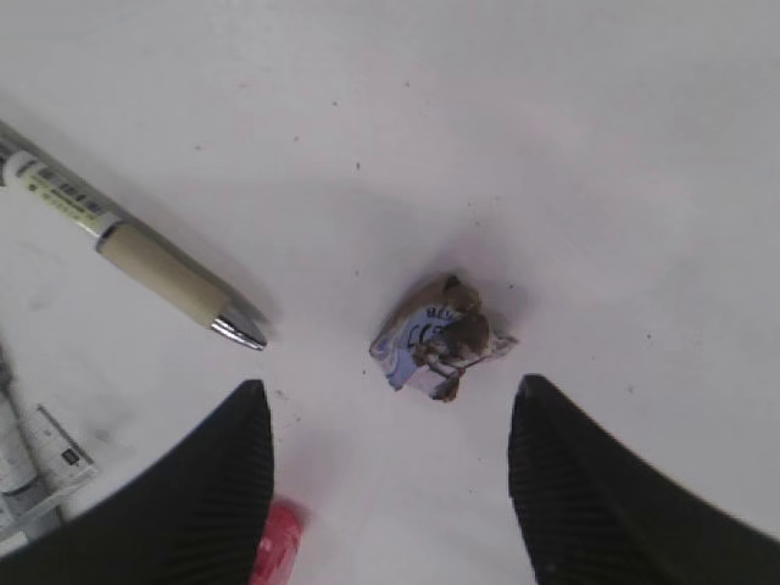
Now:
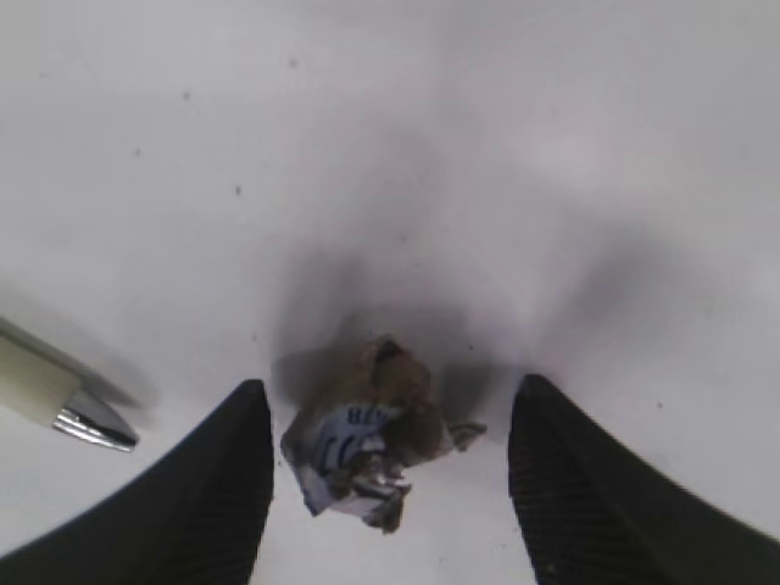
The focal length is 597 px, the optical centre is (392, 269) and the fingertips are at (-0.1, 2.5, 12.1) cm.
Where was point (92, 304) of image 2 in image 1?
[246, 241]
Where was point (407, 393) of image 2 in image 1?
[466, 305]
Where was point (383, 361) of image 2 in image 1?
[450, 287]
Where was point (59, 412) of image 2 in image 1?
[215, 318]
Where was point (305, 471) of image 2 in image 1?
[392, 355]
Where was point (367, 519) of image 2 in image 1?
[432, 395]
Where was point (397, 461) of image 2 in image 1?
[457, 354]
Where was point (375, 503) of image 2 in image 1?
[440, 380]
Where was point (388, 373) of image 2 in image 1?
[454, 291]
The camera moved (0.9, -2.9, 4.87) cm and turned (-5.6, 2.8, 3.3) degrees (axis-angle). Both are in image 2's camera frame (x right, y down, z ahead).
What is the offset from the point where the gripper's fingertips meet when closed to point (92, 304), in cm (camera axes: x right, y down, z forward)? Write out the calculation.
In image 1: (246, 241)
Lens distortion: small
With the camera's turn undone = (246, 241) rotated by (5.6, -2.8, -3.3) degrees = (210, 191)
Disparity in x = 210 − 92 = 118 px
Pixels from centre = 210 − 392 = -182 px
Depth = (focal length × move right − pixels from centre × move ahead) / disparity = (597 × 0.9 − (-182) × 4.87) / 118 = (537.3 − (-886.34)) / 118 = 1423.64 / 118 = 12.1 cm
Right of the camera = (x − centre x) × depth / focal length = (92 − 392) × 12.1 / 597 = -6.1 cm
Down from the camera = (y − centre y) × depth / focal length = (304 − 269) × 12.1 / 597 = 0.7 cm
Offset = (right, down, depth) − fingertips = (-6.1, 0.7, 12.1) − (-0.1, 2.5, 12.1) = (-6.0, -1.8, 0.0) cm
Between the fingers? no
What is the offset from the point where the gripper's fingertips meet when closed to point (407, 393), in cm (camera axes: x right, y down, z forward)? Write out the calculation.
In image 1: (466, 305)
Lens distortion: small
With the camera's turn undone = (466, 305) rotated by (5.6, -2.8, -3.3) degrees = (437, 243)
Disparity in y = 243 − 393 = -150 px
Pixels from centre = 243 − 269 = -26 px
Depth = (focal length × move down − pixels from centre × move ahead) / disparity = (597 × (-2.9) − (-26) × 4.87) / (-150) = (-1731.3 − (-126.62)) / (-150) = -1604.68 / (-150) = 10.7 cm
Right of the camera = (x − centre x) × depth / focal length = (407 − 392) × 10.7 / 597 = 0.3 cm
Down from the camera = (y − centre y) × depth / focal length = (393 − 269) × 10.7 / 597 = 2.2 cm
Offset = (right, down, depth) − fingertips = (0.3, 2.2, 10.7) − (-0.1, 2.5, 12.1) = (0.4, -0.3, -1.4) cm
Between the fingers? yes
